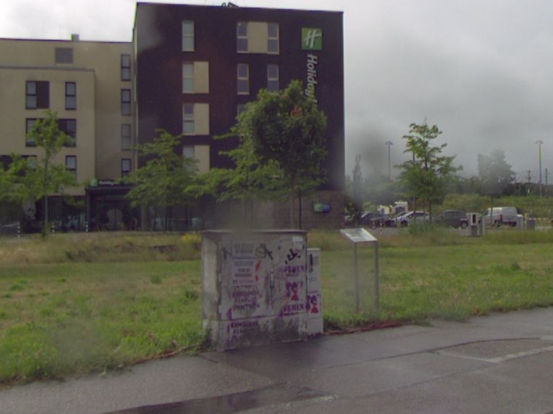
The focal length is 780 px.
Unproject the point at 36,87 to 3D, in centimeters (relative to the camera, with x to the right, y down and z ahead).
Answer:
(-1990, -952, 6371)

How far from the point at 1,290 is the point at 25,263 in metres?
6.74

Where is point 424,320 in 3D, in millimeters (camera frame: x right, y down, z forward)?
(1746, 1295, 9275)

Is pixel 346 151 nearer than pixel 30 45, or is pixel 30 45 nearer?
pixel 346 151

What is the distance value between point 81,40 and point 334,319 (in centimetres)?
6326

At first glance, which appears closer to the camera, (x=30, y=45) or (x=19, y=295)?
(x=19, y=295)

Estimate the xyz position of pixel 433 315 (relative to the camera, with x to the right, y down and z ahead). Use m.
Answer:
(1.98, 1.32, 9.87)

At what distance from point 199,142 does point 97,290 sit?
43.7 meters

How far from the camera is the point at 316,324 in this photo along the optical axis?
8333 millimetres

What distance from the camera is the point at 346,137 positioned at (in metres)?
59.1

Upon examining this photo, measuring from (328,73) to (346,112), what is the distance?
126 inches

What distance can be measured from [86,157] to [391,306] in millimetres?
57473

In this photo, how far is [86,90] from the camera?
2544 inches

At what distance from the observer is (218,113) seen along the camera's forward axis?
57.1m

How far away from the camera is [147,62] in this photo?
56.1 m

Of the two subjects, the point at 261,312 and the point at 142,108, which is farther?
the point at 142,108

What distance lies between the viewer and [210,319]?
7.55 meters

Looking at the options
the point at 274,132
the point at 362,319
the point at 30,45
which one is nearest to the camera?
the point at 362,319

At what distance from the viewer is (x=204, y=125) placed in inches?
2240

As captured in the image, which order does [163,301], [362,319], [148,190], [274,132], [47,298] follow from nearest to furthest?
[362,319], [163,301], [47,298], [274,132], [148,190]

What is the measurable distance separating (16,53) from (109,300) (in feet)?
195

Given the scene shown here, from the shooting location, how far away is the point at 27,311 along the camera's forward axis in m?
10.8

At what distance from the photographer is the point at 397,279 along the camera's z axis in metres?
15.4
